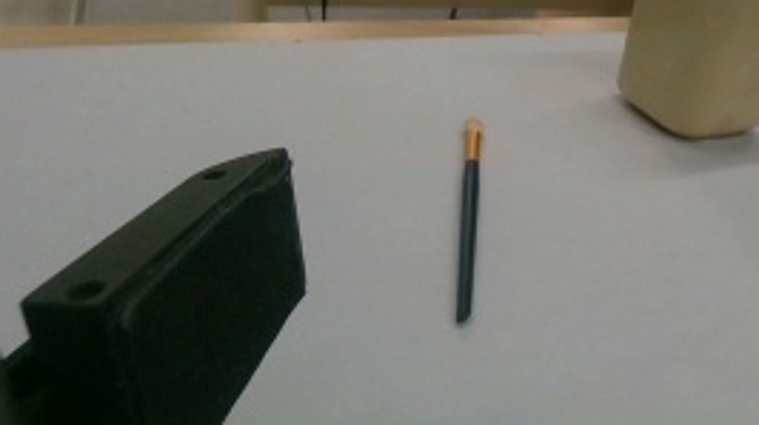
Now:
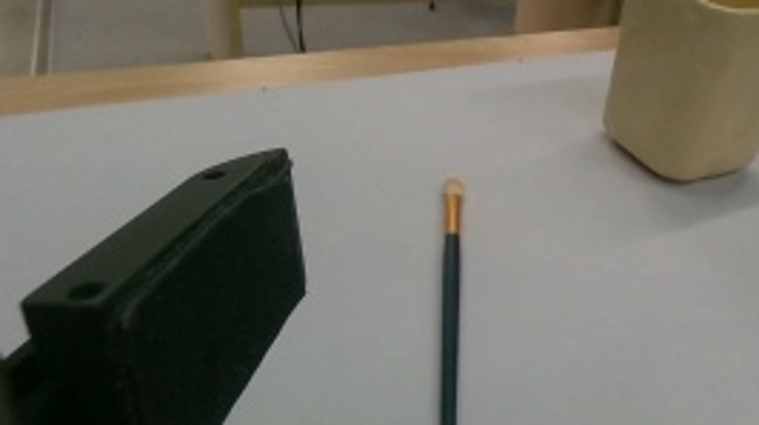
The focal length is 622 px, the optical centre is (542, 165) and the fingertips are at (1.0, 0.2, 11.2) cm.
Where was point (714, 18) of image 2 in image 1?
out of view
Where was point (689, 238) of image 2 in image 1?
[698, 185]
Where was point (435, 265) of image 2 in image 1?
[455, 186]
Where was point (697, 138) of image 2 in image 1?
[707, 94]
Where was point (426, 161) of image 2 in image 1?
[447, 107]
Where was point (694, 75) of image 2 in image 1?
[706, 29]
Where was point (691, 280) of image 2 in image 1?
[698, 217]
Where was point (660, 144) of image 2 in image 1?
[672, 100]
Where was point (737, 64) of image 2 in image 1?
[747, 20]
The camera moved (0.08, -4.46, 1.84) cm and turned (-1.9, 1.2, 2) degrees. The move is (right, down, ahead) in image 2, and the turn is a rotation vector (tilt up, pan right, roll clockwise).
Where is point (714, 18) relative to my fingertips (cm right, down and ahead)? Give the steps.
Same point in image 1: out of view, so can't triangulate
Depth by eye ≈ 32.0 cm
Right of the camera = (x - centre x) · depth / focal length = (714 - 542) · 32.0 / 622 = 8.8 cm
Down from the camera = (y - centre y) · depth / focal length = (18 - 165) · 32.0 / 622 = -7.6 cm
From the fingertips = (right, down, depth) - fingertips = (8.8, -7.6, 32.0) - (1.0, 0.2, 11.2) = (7.8, -7.8, 20.8) cm
Between the fingers? no
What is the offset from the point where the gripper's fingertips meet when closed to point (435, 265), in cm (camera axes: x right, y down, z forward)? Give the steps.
Same point in image 1: (455, 186)
Lens distortion: small
Corrected for the turn = (455, 186) rotated by (1.9, -1.2, -2) degrees = (442, 169)
Shift in y = 169 - 265 = -96 px
Pixels from centre = 169 - 165 = 4 px
Depth = (focal length · move down - pixels from centre · move ahead) / shift = (622 · (-4.46) - 4 · 1.84) / (-96) = (-2774.12 - 7.36) / (-96) = -2781.48 / (-96) = 29.0 cm
Right of the camera = (x - centre x) · depth / focal length = (435 - 542) · 29.0 / 622 = -5.0 cm
Down from the camera = (y - centre y) · depth / focal length = (265 - 165) · 29.0 / 622 = 4.7 cm
From the fingertips = (right, down, depth) - fingertips = (-5.0, 4.7, 29.0) - (1.0, 0.2, 11.2) = (-6.0, 4.5, 17.8) cm
Between the fingers? no
